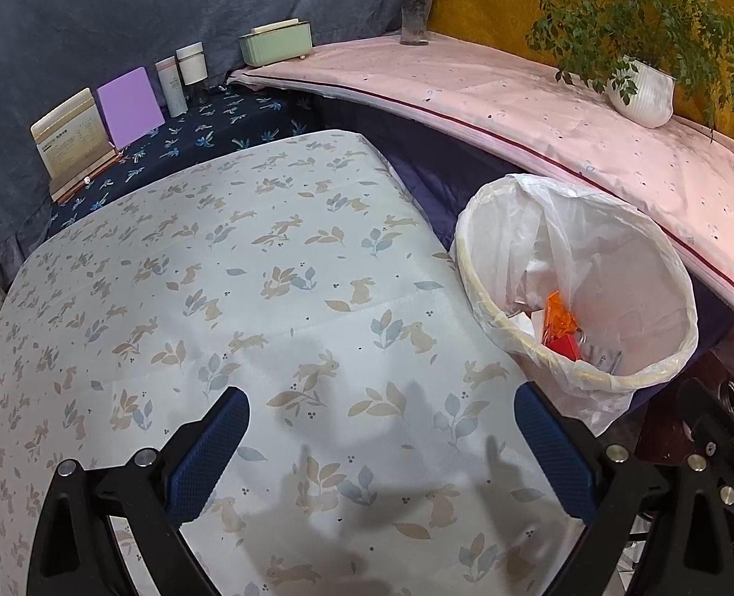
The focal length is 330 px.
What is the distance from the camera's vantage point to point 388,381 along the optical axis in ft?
0.645

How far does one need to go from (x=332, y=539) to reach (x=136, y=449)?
0.483 feet

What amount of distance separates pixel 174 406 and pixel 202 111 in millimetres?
858

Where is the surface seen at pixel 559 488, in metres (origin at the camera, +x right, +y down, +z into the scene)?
(0.053, 0.054, 0.068)

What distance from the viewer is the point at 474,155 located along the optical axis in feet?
1.712

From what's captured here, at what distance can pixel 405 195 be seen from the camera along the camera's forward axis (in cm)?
33.0

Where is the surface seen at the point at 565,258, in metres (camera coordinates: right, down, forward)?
(0.242, -0.048, 0.347)

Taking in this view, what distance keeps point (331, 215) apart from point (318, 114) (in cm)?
59.6

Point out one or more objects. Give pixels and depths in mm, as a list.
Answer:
- purple card (129, 106): 622 mm
- pale green box (277, 42): 665 mm

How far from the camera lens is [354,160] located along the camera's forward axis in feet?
1.218

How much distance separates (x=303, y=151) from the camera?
40.0cm

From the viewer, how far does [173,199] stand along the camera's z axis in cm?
35.9

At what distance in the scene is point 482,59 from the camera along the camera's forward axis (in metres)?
0.674

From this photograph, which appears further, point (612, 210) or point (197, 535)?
point (612, 210)

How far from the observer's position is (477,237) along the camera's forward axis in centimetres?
30.0

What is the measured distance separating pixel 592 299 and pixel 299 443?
0.385 meters

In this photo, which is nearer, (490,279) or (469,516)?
(469,516)

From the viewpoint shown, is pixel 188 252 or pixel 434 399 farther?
pixel 188 252
